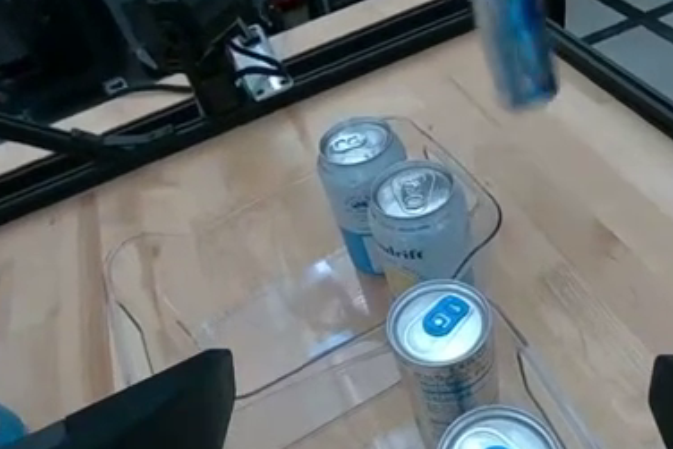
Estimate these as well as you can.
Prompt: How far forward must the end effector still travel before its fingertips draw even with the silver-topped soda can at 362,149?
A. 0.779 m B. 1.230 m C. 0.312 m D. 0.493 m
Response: C

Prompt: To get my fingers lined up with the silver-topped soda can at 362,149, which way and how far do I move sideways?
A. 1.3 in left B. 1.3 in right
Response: A

